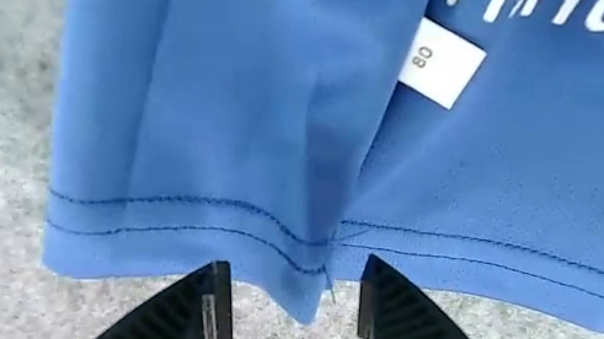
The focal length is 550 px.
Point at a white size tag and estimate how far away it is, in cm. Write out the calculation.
Position in the image: (443, 64)
Edges: (421, 94), (455, 34)
Span in pixels = √((455 - 421)² + (94 - 34)²) = 69 px
True span ≈ 1.6 cm
Distance = focal length × true span / span in pixels = 550 × 1.6 / 69 = 12.8 cm
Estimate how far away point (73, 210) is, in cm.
14.0
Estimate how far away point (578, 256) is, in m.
0.17
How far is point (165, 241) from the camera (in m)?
0.15
